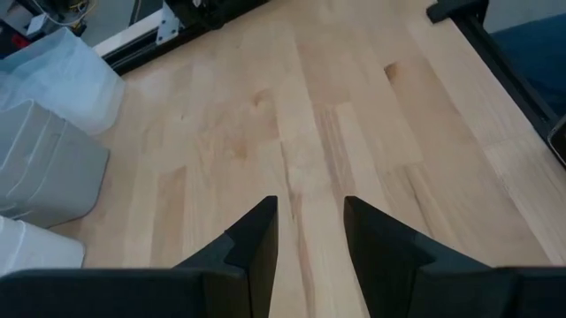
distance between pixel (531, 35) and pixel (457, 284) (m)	0.364
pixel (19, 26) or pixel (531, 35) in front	pixel (531, 35)
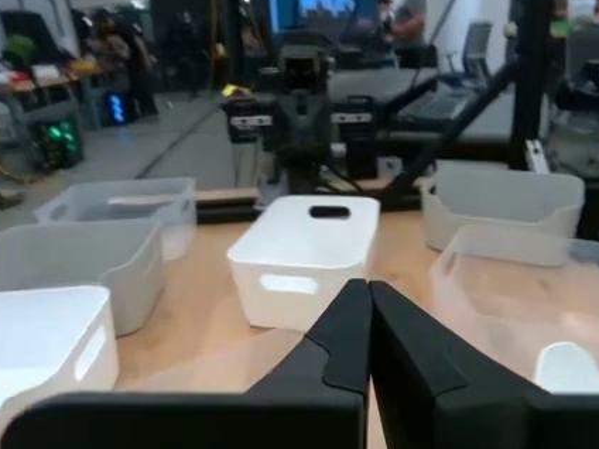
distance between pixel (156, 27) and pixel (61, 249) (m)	4.653
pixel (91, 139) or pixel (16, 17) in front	pixel (16, 17)
